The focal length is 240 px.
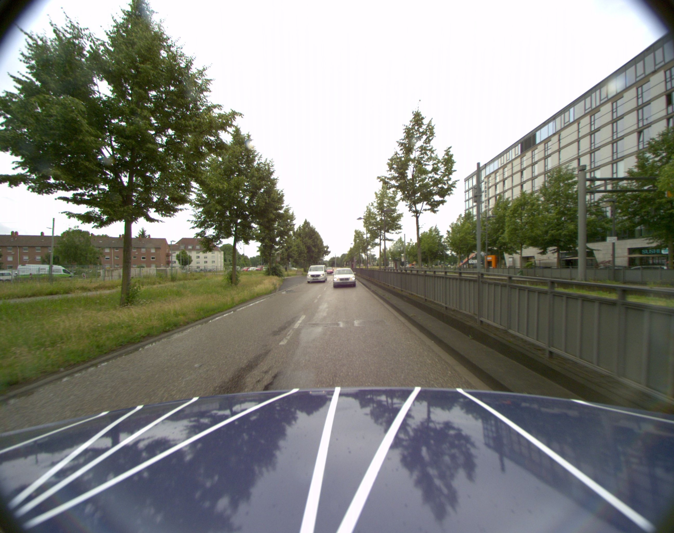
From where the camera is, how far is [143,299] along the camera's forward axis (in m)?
11.0

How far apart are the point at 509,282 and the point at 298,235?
45.9 metres

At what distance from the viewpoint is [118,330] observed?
5.85 metres

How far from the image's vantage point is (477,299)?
430 cm

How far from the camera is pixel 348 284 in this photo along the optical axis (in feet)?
62.1

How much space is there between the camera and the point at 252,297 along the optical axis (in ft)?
42.8

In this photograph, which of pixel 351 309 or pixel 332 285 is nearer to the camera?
pixel 351 309

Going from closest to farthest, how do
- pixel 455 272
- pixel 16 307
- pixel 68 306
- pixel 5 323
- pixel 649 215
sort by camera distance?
pixel 5 323, pixel 16 307, pixel 68 306, pixel 649 215, pixel 455 272

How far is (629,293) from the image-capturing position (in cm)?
978

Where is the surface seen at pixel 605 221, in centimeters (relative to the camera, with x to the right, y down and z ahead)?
(2940, -526, 2605)

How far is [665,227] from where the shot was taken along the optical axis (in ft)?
61.8

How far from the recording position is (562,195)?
26.8 m

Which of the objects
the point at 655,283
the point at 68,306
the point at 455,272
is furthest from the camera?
the point at 455,272

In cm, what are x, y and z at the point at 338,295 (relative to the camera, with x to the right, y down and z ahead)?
(4, 155, 1410)

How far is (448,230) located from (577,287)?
57.3 feet

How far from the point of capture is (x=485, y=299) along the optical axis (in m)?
4.06

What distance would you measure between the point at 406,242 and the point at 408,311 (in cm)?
4879

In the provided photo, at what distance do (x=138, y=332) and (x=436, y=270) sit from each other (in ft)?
123

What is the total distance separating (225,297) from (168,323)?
6612 mm

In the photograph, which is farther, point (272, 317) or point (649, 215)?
point (649, 215)

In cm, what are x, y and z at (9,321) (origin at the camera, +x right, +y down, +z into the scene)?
(-1042, 164, 751)

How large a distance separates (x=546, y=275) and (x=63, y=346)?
24237mm

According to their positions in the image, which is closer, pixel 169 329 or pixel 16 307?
pixel 169 329
